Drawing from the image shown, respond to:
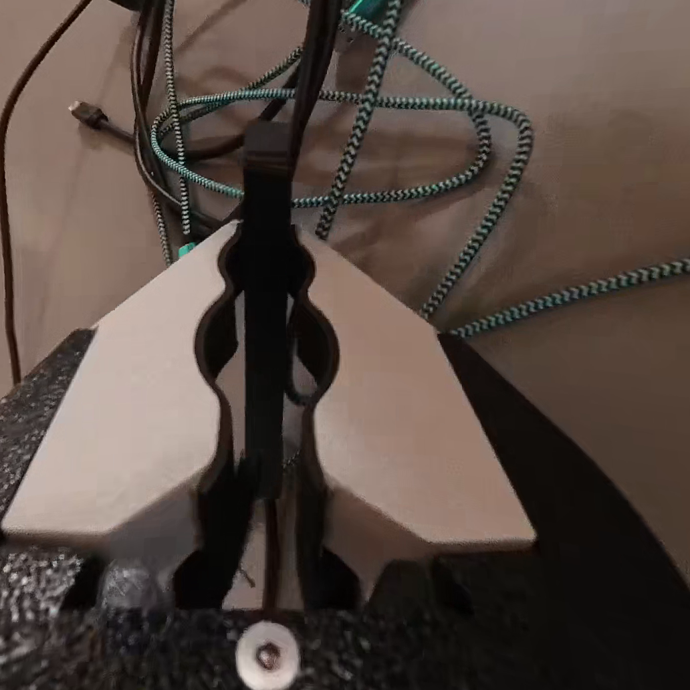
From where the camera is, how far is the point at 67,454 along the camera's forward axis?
0.231 ft

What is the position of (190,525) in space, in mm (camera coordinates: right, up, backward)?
(-21, -23, -71)

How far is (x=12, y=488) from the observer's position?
0.066 metres

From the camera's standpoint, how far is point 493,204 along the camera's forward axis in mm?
166

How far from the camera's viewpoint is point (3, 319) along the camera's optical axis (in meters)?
0.289

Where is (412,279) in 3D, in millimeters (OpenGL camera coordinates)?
(21, 23, -180)

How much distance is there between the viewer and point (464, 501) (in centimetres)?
7.4

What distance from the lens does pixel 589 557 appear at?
7.0 centimetres

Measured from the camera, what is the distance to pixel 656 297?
15.0 centimetres

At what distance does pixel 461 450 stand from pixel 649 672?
2.8 cm

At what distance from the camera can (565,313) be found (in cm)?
15.9

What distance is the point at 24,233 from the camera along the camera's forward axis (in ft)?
0.957

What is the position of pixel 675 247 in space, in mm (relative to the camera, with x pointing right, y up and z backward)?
(82, 27, -149)

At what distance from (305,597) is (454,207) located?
0.133m
